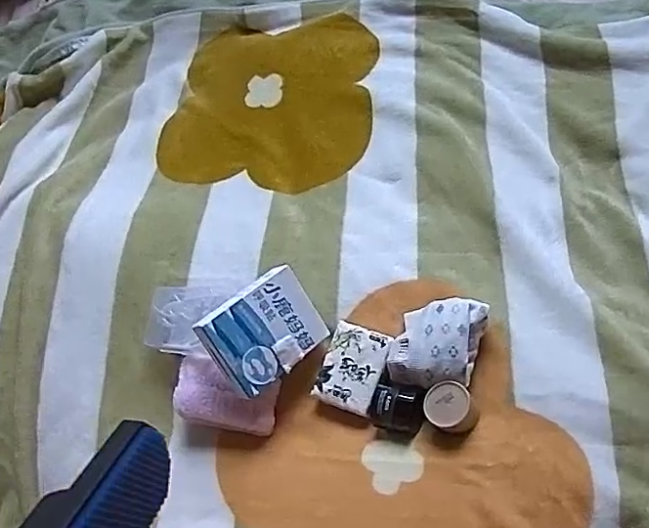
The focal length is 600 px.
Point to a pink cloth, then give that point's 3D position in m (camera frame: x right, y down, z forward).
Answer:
(226, 403), at (-0.077, 0.105, 0.446)

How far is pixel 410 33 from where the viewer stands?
0.641 meters

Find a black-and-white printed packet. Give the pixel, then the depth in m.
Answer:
(356, 366), 0.440 m

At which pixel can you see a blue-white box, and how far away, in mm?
(255,331), 436 mm

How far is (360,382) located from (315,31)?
0.423m

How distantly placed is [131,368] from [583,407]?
0.369m

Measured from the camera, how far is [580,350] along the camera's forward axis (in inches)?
16.20

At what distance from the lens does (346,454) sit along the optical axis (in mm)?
423

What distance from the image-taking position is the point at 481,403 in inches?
16.46

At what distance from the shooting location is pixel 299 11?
27.08 inches

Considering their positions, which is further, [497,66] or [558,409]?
[497,66]

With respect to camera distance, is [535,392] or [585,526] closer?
[585,526]

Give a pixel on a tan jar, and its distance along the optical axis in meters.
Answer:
[451, 408], 0.402 meters

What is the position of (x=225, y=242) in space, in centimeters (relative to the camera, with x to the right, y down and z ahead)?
(-9.0, -1.9, 53.9)

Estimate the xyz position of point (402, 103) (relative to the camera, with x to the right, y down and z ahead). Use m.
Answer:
(0.076, -0.162, 0.586)

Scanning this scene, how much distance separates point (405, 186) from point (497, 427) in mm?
238

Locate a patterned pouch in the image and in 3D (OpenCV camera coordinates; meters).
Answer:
(444, 339), at (0.084, 0.054, 0.416)

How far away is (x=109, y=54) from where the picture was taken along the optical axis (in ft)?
2.347

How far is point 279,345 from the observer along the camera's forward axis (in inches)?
17.37

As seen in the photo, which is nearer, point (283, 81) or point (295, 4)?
point (283, 81)

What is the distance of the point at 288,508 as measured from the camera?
0.408 m

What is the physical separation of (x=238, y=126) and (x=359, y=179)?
0.512 feet
